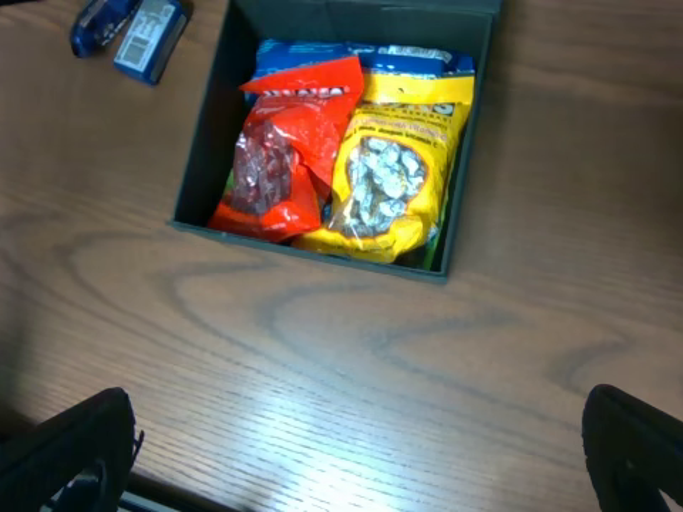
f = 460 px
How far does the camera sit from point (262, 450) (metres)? 0.377 m
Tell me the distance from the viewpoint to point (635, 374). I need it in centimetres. 32.9 cm
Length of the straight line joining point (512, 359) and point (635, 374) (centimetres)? 8.6 cm
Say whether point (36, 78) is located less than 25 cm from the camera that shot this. no
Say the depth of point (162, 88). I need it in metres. 0.438 m
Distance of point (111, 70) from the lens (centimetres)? 45.3 cm
